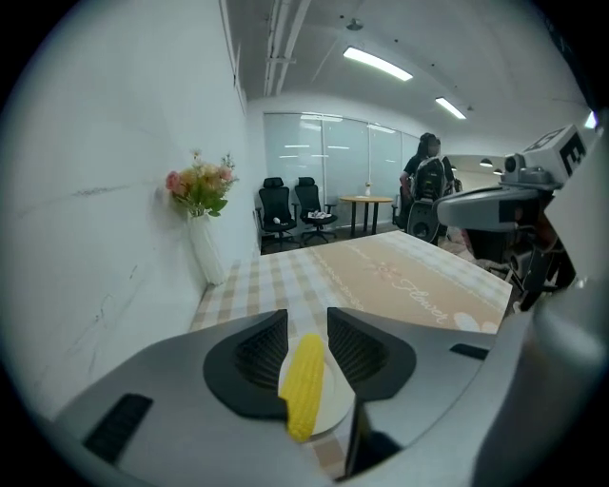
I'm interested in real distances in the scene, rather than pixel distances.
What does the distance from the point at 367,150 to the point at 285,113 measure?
5.747 ft

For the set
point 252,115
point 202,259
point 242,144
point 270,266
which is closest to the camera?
point 202,259

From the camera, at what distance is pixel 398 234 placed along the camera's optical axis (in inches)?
26.44

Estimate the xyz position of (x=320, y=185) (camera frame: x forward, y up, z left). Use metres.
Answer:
(2.577, 1.078, -0.288)

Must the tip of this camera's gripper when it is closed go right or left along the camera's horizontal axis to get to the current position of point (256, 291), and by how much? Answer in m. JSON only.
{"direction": "left", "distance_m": 0.139}

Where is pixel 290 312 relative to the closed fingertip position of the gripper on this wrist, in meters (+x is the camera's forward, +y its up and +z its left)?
(0.189, -0.102, 0.039)

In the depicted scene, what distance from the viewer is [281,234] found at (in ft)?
7.139

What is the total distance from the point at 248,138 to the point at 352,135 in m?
1.930

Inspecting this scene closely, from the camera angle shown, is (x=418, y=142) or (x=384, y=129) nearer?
(x=384, y=129)

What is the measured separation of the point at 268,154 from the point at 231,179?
89.12 inches

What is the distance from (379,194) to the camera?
2.962 m

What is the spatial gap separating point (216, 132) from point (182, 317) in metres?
0.817

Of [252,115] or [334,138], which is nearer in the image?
[252,115]

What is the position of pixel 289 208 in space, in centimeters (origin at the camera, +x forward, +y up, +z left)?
(244.0, 58.4, 26.0)

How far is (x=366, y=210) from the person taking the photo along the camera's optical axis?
2706 mm

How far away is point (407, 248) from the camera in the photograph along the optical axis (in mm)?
523

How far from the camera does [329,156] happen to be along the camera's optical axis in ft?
7.953

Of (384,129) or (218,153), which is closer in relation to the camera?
(218,153)

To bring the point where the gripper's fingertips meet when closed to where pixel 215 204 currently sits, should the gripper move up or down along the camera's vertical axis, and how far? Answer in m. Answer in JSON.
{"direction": "up", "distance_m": 0.154}

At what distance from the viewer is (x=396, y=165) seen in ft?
9.201

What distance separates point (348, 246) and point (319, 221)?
168.3 centimetres

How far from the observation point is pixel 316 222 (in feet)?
7.333

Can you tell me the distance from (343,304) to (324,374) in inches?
6.26

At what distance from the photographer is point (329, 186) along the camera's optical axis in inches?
103.81

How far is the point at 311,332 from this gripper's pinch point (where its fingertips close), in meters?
0.184

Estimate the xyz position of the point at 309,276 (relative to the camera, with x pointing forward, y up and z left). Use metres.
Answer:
(0.420, -0.101, -0.015)

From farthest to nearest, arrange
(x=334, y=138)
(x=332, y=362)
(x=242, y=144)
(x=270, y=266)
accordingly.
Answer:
(x=334, y=138)
(x=242, y=144)
(x=270, y=266)
(x=332, y=362)
